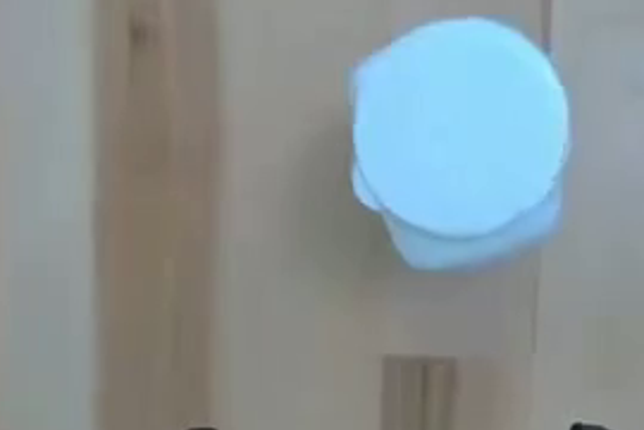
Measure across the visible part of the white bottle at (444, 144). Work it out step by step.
Physical size: about 3.9 cm
Endpoints: (353, 147), (570, 141)
Apparent size = sqrt((570 - 353)^2 + (147 - 141)^2) = 217 px
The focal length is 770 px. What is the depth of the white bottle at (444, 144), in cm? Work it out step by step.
Distance from the camera = focal length * physical size / apparent size = 770 * 3.9 / 217 = 13.8 cm
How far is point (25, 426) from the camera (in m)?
0.250
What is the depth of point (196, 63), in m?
0.229
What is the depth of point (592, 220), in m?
0.217
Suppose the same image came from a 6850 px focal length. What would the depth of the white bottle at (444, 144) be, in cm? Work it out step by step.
Distance from the camera = focal length * physical size / apparent size = 6850 * 3.9 / 217 = 123.1 cm
